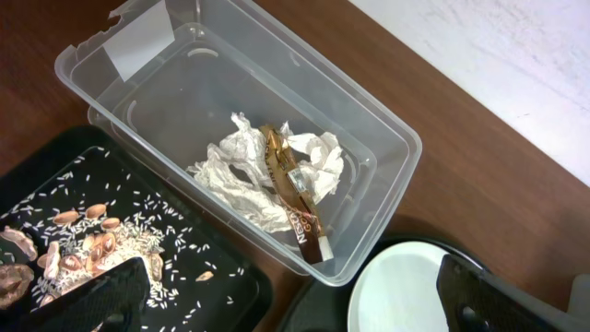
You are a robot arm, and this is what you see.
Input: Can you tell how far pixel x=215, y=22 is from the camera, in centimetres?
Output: About 38.1 cm.
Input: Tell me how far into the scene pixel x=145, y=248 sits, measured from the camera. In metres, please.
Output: I'd say 0.315 m.
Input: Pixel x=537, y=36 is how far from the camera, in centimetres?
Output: Pixel x=537, y=36 sits about 38.6 cm away.
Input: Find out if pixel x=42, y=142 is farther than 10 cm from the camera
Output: Yes
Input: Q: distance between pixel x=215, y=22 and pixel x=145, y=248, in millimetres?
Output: The distance is about 284 mm.
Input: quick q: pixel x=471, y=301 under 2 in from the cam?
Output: No
